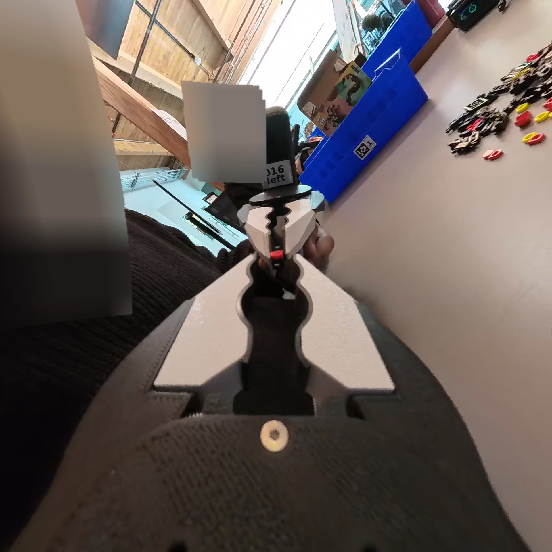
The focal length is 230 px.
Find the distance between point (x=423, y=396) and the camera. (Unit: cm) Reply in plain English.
It's roughly 6.1 centimeters from the lens.

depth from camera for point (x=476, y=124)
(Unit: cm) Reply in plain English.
Estimated at 25.5 centimeters.

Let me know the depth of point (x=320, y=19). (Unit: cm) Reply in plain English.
It's 441.6 centimeters away.

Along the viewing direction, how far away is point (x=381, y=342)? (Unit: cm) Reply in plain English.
Maybe 7.6 centimeters.

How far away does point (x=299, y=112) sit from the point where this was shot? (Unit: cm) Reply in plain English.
Looks like 475.9 centimeters.

